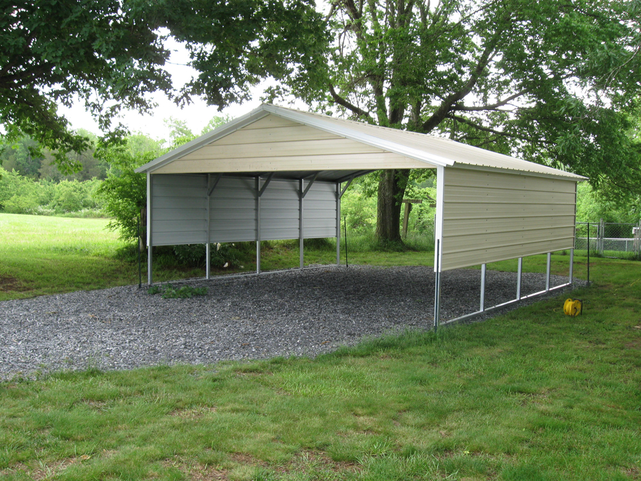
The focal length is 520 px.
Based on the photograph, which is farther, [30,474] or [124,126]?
[124,126]

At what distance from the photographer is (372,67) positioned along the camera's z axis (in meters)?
16.7

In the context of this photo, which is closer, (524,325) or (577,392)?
(577,392)

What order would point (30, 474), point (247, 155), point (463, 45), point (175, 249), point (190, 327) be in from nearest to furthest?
point (30, 474)
point (190, 327)
point (247, 155)
point (175, 249)
point (463, 45)

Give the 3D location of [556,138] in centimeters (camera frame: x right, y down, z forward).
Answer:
(724, -314, 1598)

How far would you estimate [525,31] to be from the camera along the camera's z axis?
1543 centimetres

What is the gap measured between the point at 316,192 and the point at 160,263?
14.8 feet

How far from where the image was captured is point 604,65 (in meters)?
6.40

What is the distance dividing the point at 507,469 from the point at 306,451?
4.20ft

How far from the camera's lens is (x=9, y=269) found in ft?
38.1

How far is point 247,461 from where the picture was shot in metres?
3.30

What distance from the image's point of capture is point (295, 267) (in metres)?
14.3

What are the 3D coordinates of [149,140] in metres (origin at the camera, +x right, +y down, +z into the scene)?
(-20.23, -11.76, 61.31)

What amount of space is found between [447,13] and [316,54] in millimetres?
5648

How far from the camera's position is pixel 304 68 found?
1388 centimetres

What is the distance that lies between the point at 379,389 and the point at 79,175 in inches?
2104

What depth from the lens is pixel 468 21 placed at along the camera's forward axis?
53.8 feet

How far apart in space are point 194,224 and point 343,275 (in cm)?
374

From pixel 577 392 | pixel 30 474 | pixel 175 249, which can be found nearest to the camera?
pixel 30 474

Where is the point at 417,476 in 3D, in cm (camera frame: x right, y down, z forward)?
(59, 144, 317)

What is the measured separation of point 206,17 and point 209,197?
3789mm

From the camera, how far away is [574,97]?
614cm

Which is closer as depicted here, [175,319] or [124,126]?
[175,319]
